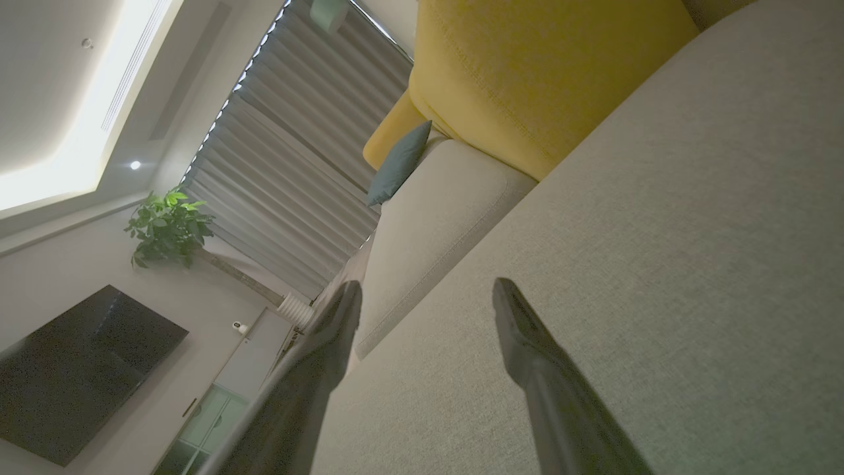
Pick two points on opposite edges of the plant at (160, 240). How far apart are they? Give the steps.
True size: about 74.5 cm
Edges: (141, 266), (189, 202)
Apparent size = sqrt((189 - 141)^2 + (266 - 202)^2) = 80 px
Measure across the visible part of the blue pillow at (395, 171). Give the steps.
True size: about 50.8 cm
Edges: (376, 204), (423, 123)
Apparent size = sqrt((423 - 376)^2 + (204 - 123)^2) = 94 px
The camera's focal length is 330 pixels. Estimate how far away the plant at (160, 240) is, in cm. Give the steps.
Depth = focal length * true size / apparent size = 330 * 74.5 / 80 = 307.3 cm
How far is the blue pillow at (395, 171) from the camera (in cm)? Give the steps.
Depth = focal length * true size / apparent size = 330 * 50.8 / 94 = 178.3 cm
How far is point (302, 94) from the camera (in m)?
3.405
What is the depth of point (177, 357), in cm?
261.9
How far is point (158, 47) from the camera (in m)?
2.440
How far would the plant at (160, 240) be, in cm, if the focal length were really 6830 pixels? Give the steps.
Depth = focal length * true size / apparent size = 6830 * 74.5 / 80 = 6360.4 cm
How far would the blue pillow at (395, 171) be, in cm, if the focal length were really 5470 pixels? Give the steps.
Depth = focal length * true size / apparent size = 5470 * 50.8 / 94 = 2956.1 cm
